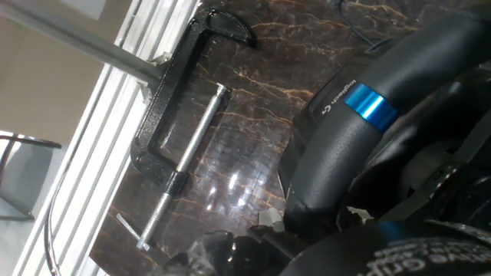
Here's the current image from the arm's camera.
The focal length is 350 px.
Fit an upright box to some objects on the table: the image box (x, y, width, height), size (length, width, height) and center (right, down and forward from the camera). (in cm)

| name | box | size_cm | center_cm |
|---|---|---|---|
| black C-clamp | [130, 8, 127, 178] | [28.9, 13.0, 2.0] | [-8.8, -6.5, 55.7] |

